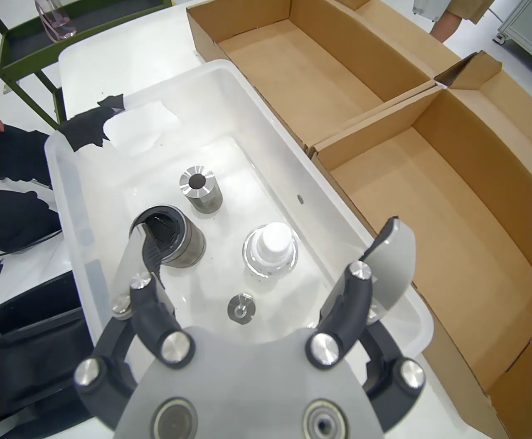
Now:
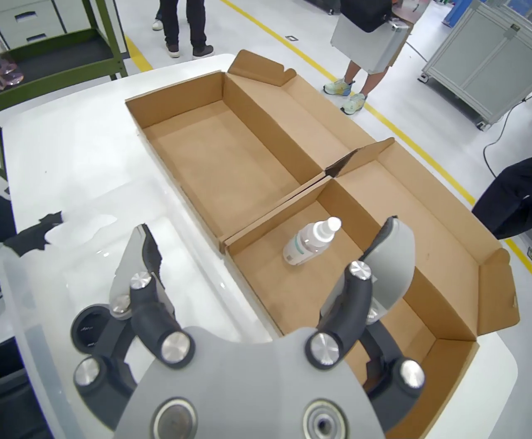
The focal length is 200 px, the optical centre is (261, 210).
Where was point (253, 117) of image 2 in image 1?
[330, 29]
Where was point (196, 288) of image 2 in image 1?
[266, 213]
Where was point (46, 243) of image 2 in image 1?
[105, 138]
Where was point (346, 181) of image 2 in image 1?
[459, 96]
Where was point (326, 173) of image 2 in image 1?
[437, 82]
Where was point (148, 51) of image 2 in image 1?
hidden
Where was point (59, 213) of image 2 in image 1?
[120, 96]
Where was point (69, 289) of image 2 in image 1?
[126, 204]
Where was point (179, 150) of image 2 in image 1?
[243, 69]
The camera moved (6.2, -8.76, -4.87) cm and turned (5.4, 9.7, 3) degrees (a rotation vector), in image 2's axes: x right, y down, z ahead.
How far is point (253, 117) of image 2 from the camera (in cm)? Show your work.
Same point in image 1: (330, 29)
Lens distortion: too large to triangulate
Depth by eye ≈ 41.3 cm
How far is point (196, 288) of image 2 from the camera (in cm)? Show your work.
Same point in image 1: (266, 213)
Lens distortion: small
With the camera's turn undone = (266, 213) rotated by (-5.4, -9.7, -3) degrees = (233, 233)
Shift in y = 233 - 288 = -55 px
Pixels from centre = 233 - 210 = 23 px
Depth = (focal length * move down - pixels from centre * move ahead) / shift = (200 * (-8.76) - 23 * (-4.87)) / (-55) = (-1752 - (-112.01)) / (-55) = -1639.99 / (-55) = 29.8 cm
